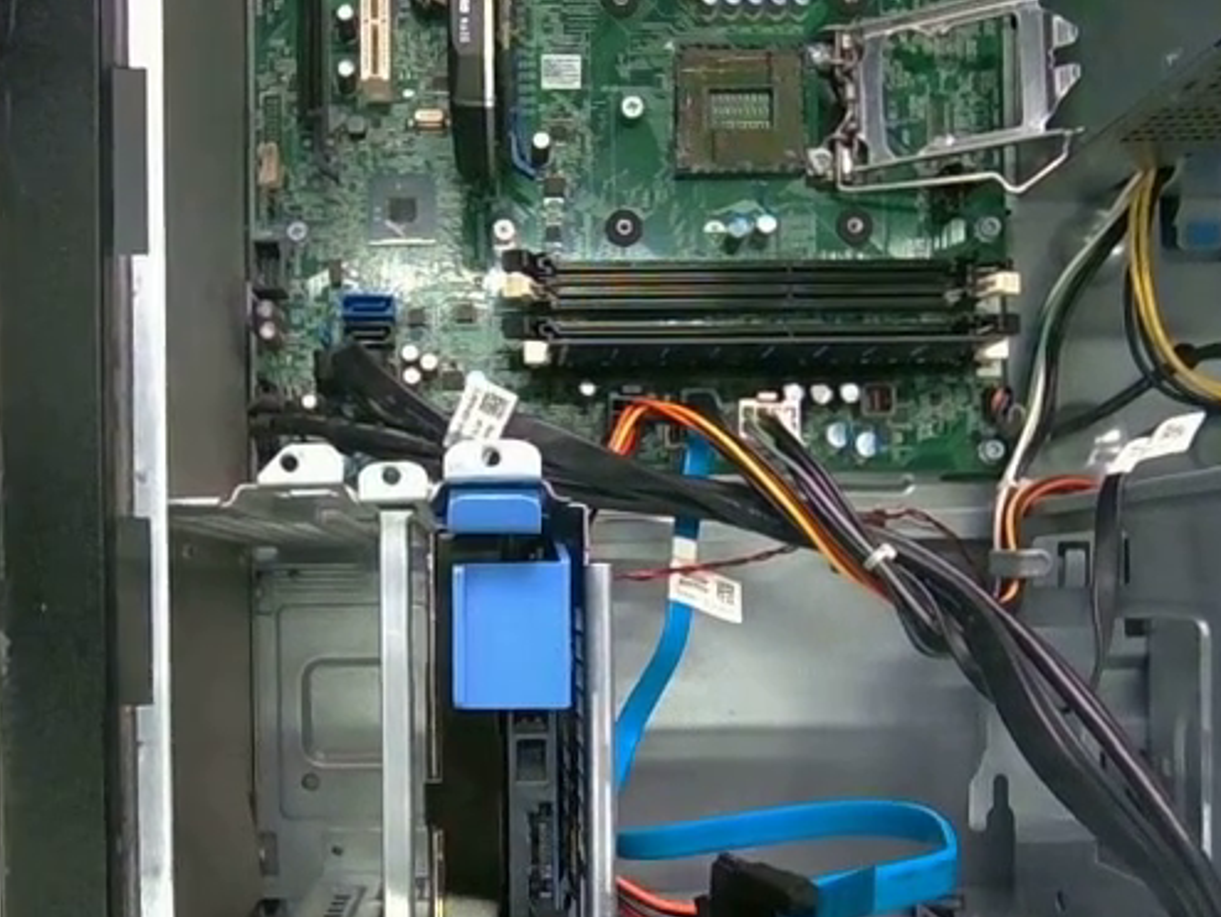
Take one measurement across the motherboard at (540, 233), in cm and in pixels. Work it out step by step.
Physical span ≈ 24.4 cm
Edges: (255, 233), (1007, 233)
Span in the image = 1007 - 255 = 752 px
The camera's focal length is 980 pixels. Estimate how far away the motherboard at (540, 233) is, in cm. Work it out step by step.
Depth = focal length · physical span / span in the image = 980 · 24.4 / 752 = 31.8 cm
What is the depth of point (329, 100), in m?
0.316
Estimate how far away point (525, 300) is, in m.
0.304
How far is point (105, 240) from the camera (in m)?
0.162
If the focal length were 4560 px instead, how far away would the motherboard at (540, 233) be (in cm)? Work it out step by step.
Depth = focal length · physical span / span in the image = 4560 · 24.4 / 752 = 148.0 cm
